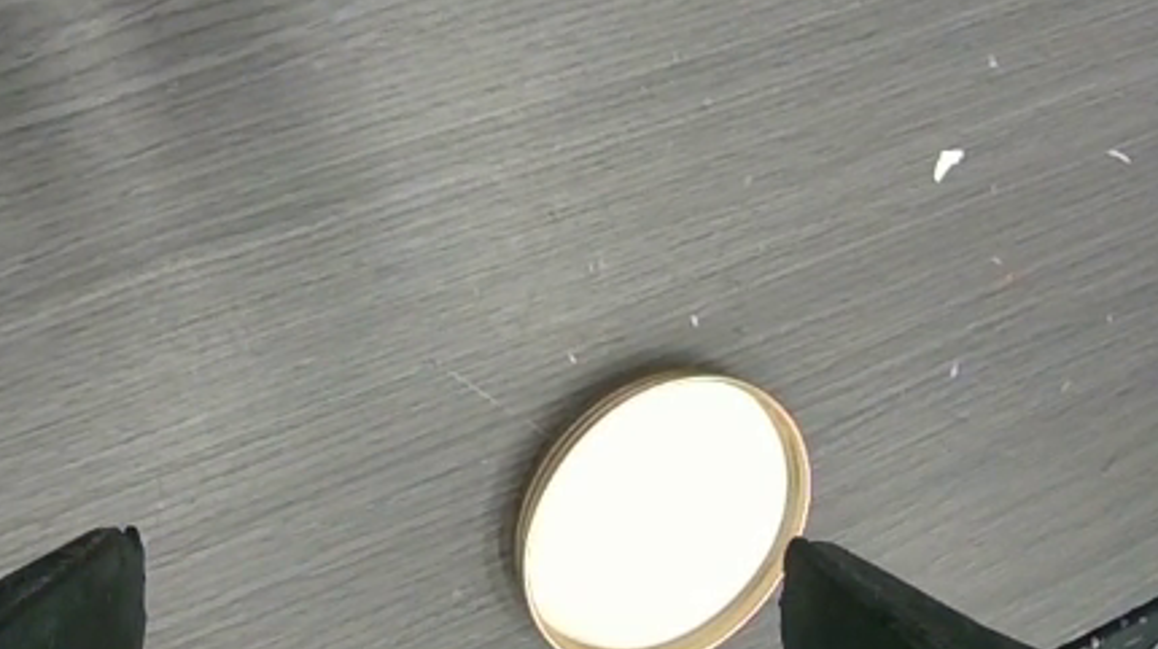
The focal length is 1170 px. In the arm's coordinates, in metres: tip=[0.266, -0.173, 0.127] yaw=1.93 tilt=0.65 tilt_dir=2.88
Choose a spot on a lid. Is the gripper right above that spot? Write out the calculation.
Lid: pixel (674, 477)
Spot straight below the gripper: (248, 328)
Gap right in the picture ≈ 0.108 m
Gap up in the picture ≈ -0.052 m
Picture right, in the arm's axes = (cos(yaw), sin(yaw)) = (cos(1.93), sin(1.93)) = (-0.352, 0.936)
Picture up, in the arm's axes = (-sin(yaw), cos(yaw)) = (-0.936, -0.352)
Move = gap right × picture right + gap up × picture up = 0.108 × (-0.352, 0.936) + (-0.052) × (-0.936, -0.352) = (0.011, 0.119) m
Target = tip + move = (0.266, -0.173) + (0.011, 0.119) = (0.277, -0.054) m
Distance to move = √(0.011² + 0.119²) = 0.120 m
Lined up (within 0.02 m)? 0.120 ≥ 0.02, so no
